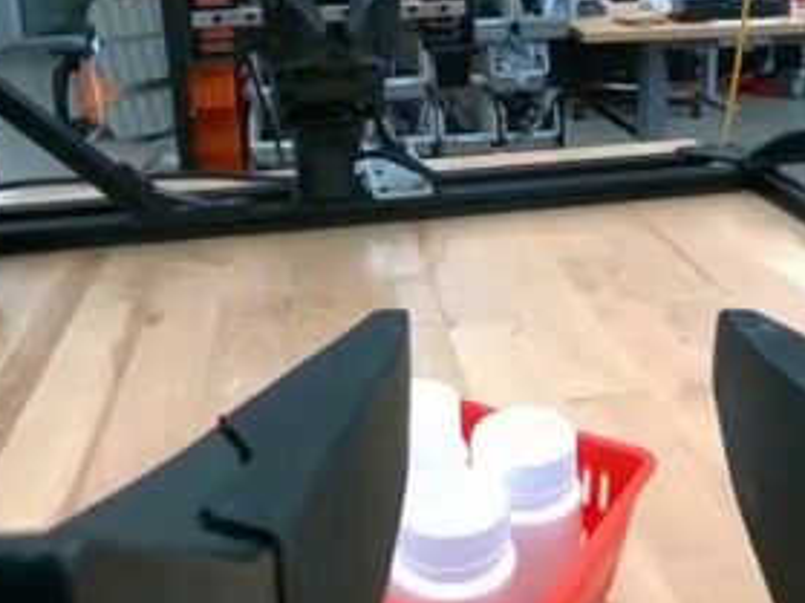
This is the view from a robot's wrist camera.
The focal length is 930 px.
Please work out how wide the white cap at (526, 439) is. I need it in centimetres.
3.5
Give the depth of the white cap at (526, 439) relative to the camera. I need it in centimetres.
31.6
